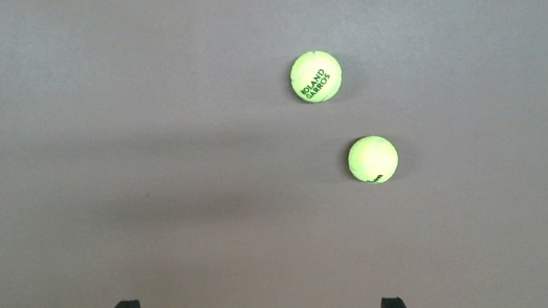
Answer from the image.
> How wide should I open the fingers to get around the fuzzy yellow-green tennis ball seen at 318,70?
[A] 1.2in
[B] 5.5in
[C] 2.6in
C
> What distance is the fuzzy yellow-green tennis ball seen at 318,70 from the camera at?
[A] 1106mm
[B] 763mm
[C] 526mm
C
